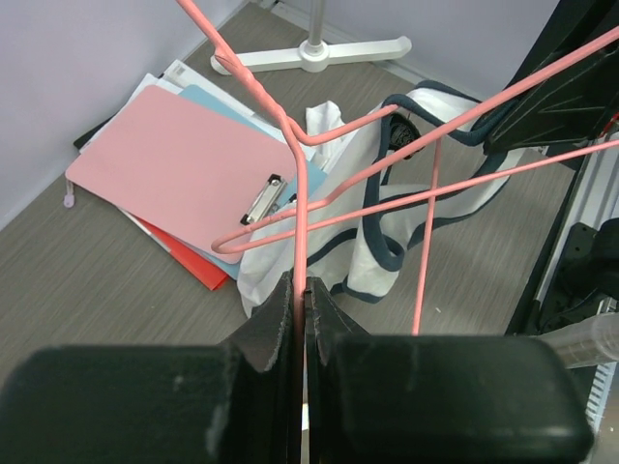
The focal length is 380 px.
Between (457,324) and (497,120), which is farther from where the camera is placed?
(457,324)

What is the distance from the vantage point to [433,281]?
1.854 ft

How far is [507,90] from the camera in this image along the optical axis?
0.767 ft

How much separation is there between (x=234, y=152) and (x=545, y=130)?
1.509 ft

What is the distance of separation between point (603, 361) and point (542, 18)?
1.988 feet

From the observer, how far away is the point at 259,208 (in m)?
0.565

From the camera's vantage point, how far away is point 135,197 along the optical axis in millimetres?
567

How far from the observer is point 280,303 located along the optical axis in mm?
113

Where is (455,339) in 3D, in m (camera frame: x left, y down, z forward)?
(-0.013, 0.010, 0.035)

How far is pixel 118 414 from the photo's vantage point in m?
0.030

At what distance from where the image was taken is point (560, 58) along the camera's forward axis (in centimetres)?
22.8

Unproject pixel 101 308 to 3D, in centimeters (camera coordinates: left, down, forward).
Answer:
(29.2, 10.4, 52.6)

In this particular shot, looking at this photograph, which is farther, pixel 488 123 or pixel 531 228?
pixel 531 228

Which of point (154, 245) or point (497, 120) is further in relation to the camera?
point (154, 245)

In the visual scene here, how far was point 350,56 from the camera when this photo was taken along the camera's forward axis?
0.706m

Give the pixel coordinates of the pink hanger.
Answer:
[301,222]

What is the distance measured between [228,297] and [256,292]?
6.2 centimetres

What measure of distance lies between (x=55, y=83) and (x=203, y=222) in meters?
0.285
